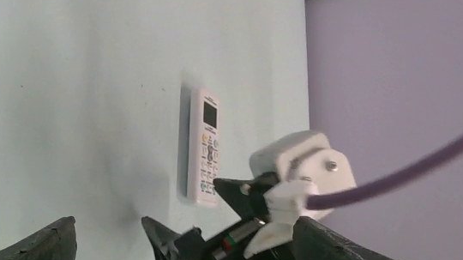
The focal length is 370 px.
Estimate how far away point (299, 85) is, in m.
0.815
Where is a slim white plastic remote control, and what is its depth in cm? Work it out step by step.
Location: (205, 104)
Opposite edges: (202, 205), (206, 91)
Size in the image = √((206 - 202)² + (205 - 91)²) = 114 px
True size ≈ 12.9 cm
Distance = focal length · true size / size in the image = 370 · 12.9 / 114 = 41.9 cm
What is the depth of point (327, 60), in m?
0.902
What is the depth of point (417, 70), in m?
0.791
